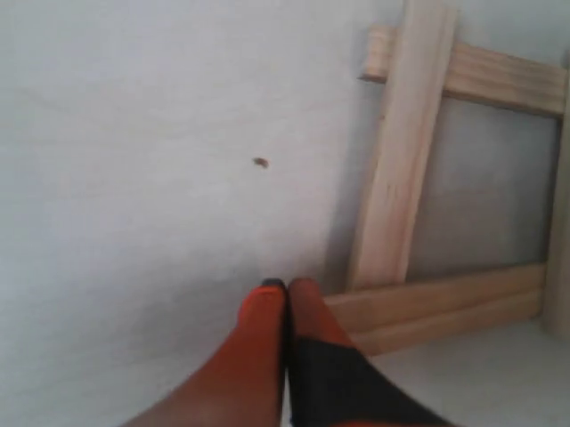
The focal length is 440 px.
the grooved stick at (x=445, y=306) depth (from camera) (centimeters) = 14.8
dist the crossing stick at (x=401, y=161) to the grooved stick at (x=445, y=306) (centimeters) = 5.1
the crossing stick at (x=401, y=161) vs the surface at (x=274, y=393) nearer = surface at (x=274, y=393)
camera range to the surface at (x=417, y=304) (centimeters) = 14.3
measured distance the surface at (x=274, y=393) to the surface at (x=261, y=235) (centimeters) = 7.9
